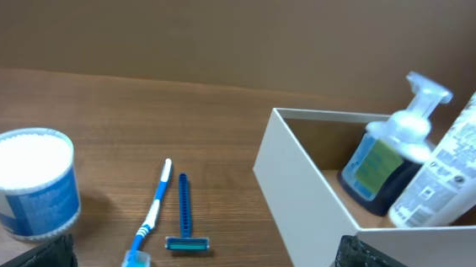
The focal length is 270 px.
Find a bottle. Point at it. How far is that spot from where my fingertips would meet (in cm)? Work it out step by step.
Where the fingertips would meet: pixel (204, 249), depth ~ 9.5 cm
Bottle: pixel (393, 152), depth ~ 32.0 cm
Ahead = object depth - fingertip depth = 32.0 - 9.5 = 22.5 cm
Right of the fingertips ~ 22.0 cm
Down from the fingertips ~ -3.3 cm
Straight-line distance = sqrt(ahead**2 + right**2 + down**2) = sqrt(22.5**2 + 22.0**2 + (-3.3)**2) = 31.6 cm
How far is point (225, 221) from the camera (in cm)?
32.1
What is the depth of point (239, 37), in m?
0.572
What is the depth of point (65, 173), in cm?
24.5
